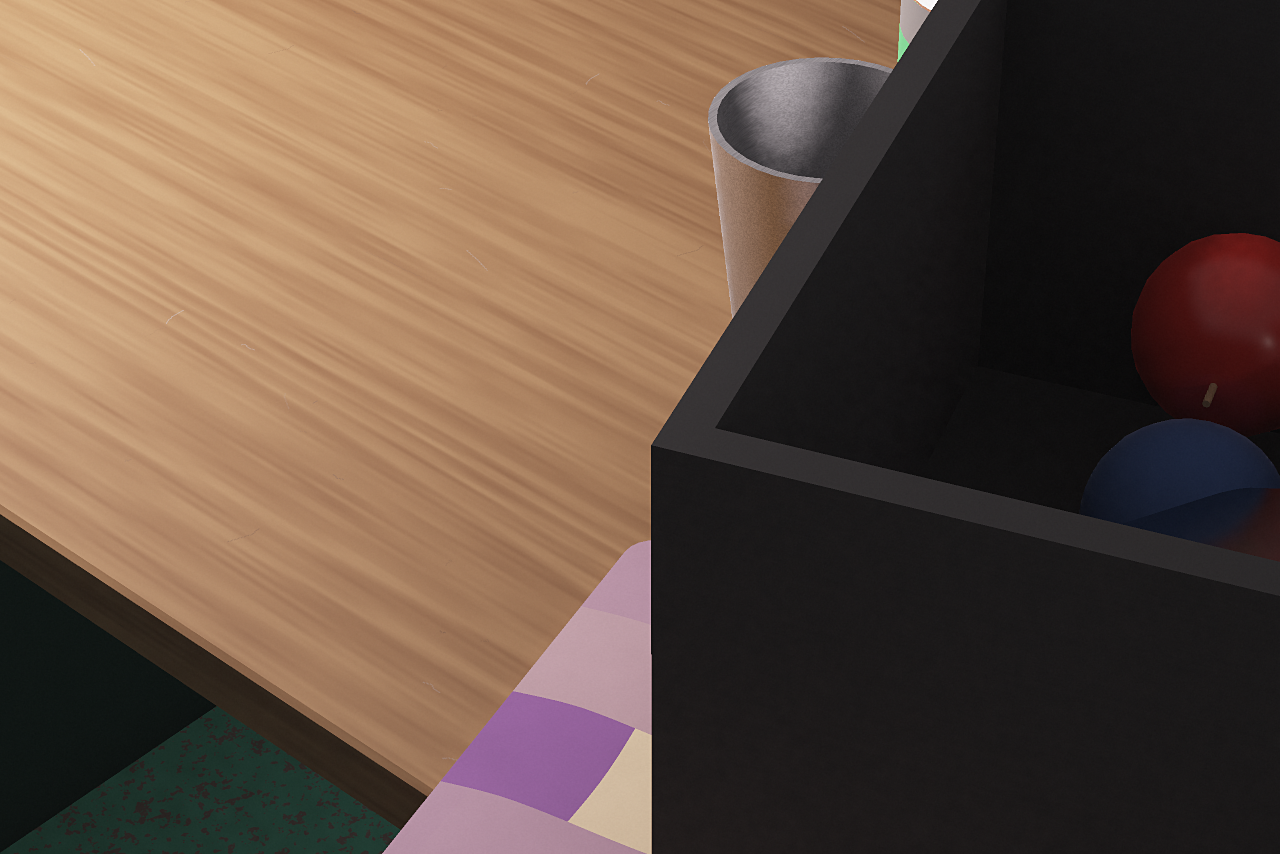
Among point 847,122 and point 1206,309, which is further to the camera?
point 847,122

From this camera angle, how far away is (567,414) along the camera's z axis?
106.6cm

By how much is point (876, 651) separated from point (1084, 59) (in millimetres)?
289

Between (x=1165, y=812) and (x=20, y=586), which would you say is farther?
(x=20, y=586)

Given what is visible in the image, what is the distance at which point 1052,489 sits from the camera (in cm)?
102.2

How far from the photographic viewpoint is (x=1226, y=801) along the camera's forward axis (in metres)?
0.77

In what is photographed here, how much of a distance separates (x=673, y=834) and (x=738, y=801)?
0.091ft

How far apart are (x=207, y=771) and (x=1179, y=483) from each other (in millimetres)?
984

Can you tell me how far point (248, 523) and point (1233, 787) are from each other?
1.268 ft

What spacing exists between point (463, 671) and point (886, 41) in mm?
429

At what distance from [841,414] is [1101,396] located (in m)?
0.19

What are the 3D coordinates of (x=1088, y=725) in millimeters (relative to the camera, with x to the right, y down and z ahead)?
(114, 76, 767)

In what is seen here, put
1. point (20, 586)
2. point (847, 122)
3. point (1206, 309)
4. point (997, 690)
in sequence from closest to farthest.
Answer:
point (997, 690), point (1206, 309), point (847, 122), point (20, 586)

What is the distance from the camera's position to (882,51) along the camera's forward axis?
126.7 centimetres

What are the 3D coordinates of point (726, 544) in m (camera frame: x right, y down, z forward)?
(0.022, 0.030, 0.779)

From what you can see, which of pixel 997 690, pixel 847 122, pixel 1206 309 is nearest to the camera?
pixel 997 690

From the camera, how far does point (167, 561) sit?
1002 mm

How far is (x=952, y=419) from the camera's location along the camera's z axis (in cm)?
105.3

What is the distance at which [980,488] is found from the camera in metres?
1.02

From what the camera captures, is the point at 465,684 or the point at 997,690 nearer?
the point at 997,690

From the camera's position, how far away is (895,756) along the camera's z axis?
0.80 meters

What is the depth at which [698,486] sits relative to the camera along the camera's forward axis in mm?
771

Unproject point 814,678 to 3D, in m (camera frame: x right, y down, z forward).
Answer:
(0.046, 0.066, 0.794)
